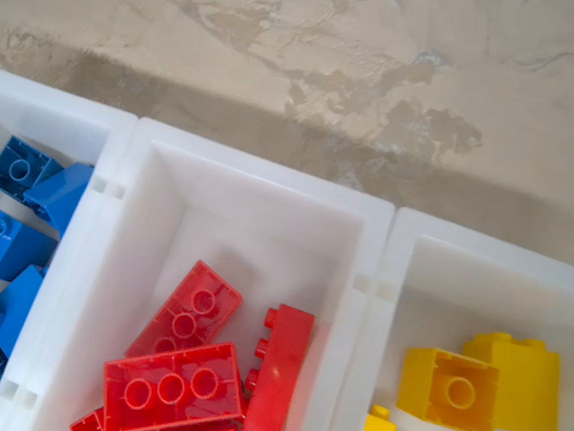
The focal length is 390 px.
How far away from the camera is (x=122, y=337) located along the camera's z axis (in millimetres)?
199

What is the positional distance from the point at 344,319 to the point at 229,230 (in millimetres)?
107

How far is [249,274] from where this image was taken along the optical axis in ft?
0.774

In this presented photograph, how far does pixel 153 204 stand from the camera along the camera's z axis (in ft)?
0.633

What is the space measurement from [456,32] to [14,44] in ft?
1.038

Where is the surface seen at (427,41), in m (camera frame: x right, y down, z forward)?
(0.094, -0.109, 0.294)

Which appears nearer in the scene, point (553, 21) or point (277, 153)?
point (277, 153)

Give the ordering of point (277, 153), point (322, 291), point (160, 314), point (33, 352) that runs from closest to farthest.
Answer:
point (33, 352), point (160, 314), point (322, 291), point (277, 153)

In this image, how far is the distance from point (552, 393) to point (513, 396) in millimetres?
18

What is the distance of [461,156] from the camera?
10.62 inches

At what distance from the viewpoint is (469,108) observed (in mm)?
280

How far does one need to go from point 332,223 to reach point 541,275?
8.4cm

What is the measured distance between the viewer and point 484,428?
183mm

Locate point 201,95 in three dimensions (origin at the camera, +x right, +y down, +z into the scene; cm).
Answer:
(-6.1, -7.6, 27.7)

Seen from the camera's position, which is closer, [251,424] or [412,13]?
[251,424]

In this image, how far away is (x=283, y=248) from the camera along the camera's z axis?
241 mm

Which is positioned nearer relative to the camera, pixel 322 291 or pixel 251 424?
pixel 251 424

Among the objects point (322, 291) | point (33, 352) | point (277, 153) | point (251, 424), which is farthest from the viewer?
point (277, 153)

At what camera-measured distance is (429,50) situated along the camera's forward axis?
0.958ft

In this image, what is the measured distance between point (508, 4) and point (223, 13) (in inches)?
7.77

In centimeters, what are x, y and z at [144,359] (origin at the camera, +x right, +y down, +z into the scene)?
(-6.9, 6.5, 17.8)

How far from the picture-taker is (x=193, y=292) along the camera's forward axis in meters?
0.216

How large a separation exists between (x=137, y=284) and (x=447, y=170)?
0.660ft
